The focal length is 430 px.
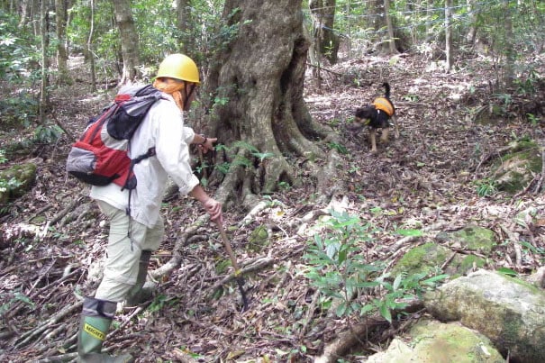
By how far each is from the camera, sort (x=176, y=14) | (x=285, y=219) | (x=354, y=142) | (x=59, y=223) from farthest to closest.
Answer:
1. (x=176, y=14)
2. (x=354, y=142)
3. (x=59, y=223)
4. (x=285, y=219)

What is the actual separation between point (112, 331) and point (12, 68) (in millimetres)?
5610

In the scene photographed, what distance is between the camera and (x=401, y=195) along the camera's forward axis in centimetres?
541

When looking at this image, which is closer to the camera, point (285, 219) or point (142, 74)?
point (285, 219)

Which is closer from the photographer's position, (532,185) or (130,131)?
(130,131)

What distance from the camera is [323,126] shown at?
7266 millimetres

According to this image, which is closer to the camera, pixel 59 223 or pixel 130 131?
pixel 130 131

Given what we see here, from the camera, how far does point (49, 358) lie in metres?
3.53

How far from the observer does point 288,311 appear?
11.5ft

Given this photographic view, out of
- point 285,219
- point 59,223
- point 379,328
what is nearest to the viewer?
point 379,328

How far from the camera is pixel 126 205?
11.0 feet

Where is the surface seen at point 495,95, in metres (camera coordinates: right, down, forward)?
(4.09, -1.59, 7.83)

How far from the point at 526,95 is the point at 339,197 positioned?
480 centimetres

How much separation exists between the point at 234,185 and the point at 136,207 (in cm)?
242

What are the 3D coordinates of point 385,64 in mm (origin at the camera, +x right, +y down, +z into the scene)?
(3428, -3565, 12961)

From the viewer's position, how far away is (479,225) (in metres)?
3.92

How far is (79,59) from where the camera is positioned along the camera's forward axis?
23.6 meters

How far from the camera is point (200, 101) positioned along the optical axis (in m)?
6.04

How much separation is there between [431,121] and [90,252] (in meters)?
6.28

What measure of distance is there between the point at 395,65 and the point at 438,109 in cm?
482

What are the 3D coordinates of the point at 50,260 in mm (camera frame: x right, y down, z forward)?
(-2673, 956, 5137)

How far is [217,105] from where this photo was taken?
6.02m

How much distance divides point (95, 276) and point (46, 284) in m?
0.68
